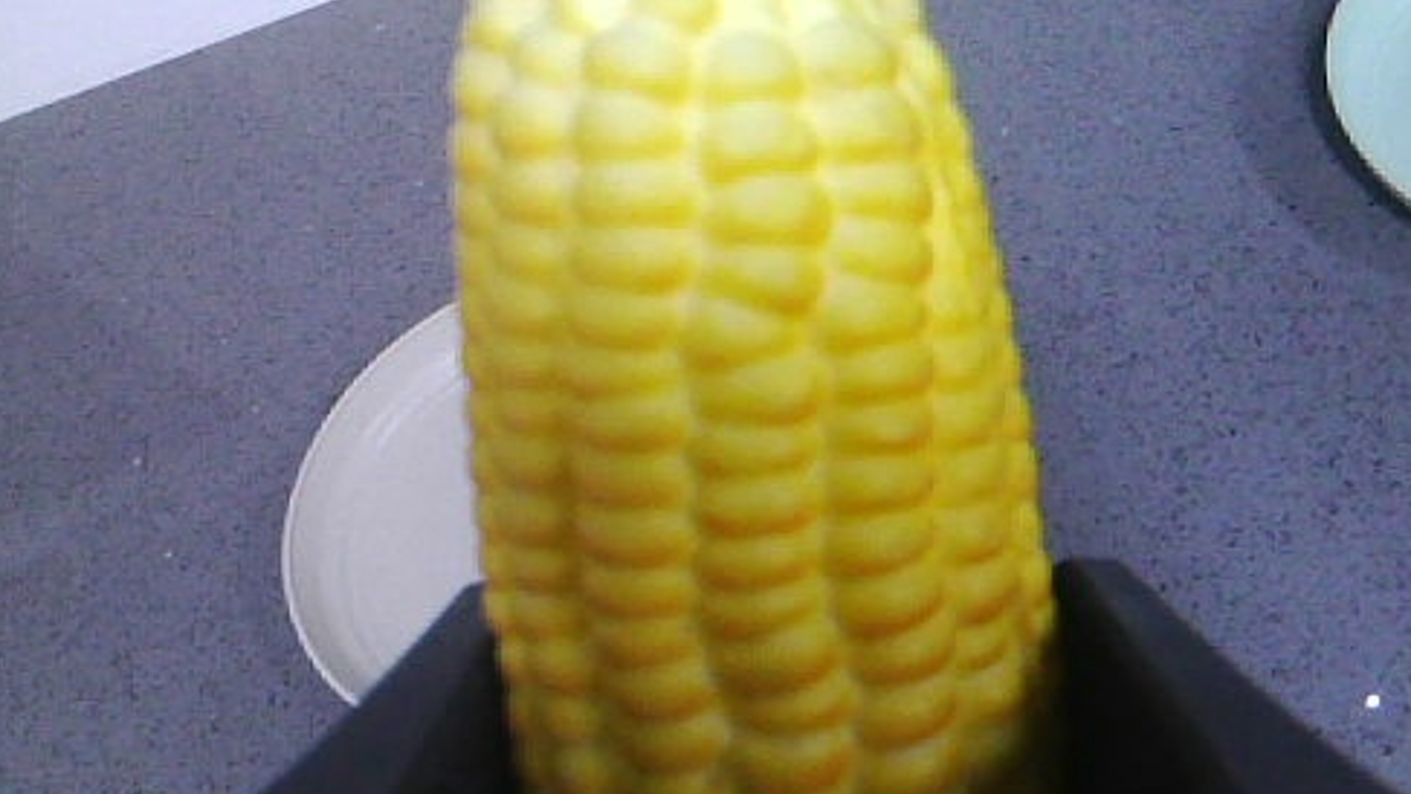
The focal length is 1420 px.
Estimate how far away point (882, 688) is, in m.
0.10
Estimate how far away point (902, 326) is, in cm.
9.1
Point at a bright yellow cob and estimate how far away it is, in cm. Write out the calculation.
Location: (754, 467)
Edge pixels: (474, 395), (1011, 347)
Size in the image = √((1011 − 474)² + (395 − 347)²) = 539 px
Real size ≈ 3.7 cm
Distance = focal length × real size ÷ size in the image = 1420 × 3.7 ÷ 539 = 9.7 cm
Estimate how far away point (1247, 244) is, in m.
0.54
